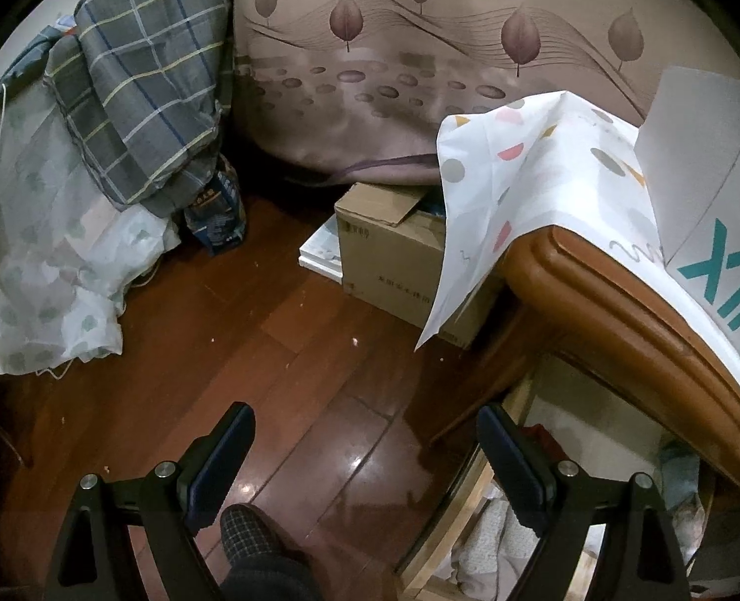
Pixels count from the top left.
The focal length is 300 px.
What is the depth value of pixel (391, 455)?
Pixel (391, 455) sits about 19 inches away.
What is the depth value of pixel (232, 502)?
Pixel (232, 502) sits about 17 inches away.
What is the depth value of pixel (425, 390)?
Pixel (425, 390) sits about 22 inches away.
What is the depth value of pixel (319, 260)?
Pixel (319, 260) sits about 27 inches away.
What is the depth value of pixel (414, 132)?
Pixel (414, 132) sits about 19 inches away.
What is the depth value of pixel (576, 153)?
Pixel (576, 153) sits about 6 inches away.
